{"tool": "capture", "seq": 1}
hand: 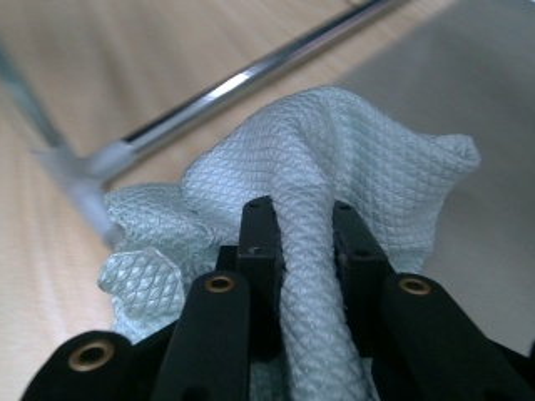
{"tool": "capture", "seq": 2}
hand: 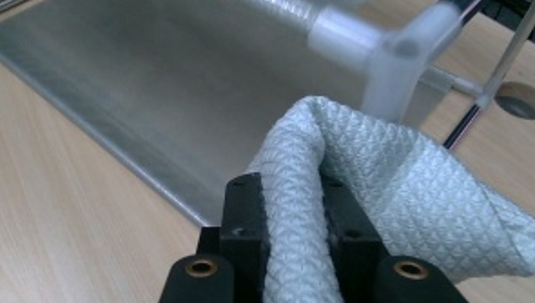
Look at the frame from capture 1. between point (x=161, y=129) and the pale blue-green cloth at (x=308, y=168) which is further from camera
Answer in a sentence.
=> When point (x=161, y=129) and the pale blue-green cloth at (x=308, y=168) are compared by camera distance, the farther is point (x=161, y=129).
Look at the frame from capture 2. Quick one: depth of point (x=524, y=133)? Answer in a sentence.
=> Measured from the camera, point (x=524, y=133) is 342 mm away.
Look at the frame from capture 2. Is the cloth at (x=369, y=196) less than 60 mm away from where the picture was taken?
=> No.
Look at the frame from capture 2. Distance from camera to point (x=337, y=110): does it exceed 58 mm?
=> Yes.
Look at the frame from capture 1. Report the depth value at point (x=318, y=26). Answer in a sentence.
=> Point (x=318, y=26) appears at a camera distance of 191 mm.
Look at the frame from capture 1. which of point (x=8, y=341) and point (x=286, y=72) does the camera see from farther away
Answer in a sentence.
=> Of point (x=8, y=341) and point (x=286, y=72), the one sitting further away is point (x=286, y=72).
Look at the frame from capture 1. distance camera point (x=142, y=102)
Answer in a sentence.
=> As far as I can tell, point (x=142, y=102) is 163 mm from the camera.
